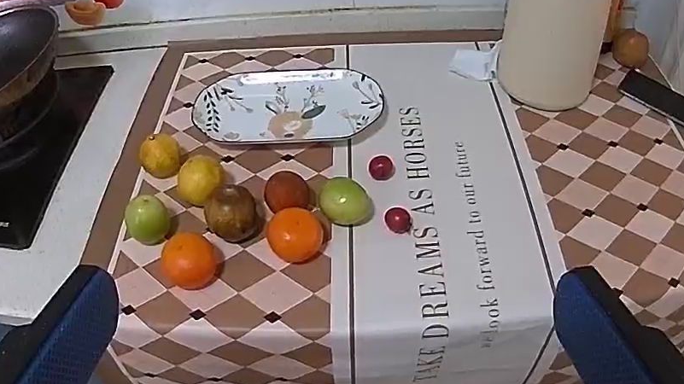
<question>Mirror this picture across its vertical midline: is the cream utensil holder located at column 553, row 22 now left or right of centre?</question>
<answer>left</answer>
<question>A crop window starts centred on the image; to bring it closer to the cream utensil holder located at column 553, row 22, should it slide right or left?</question>
<answer>right</answer>
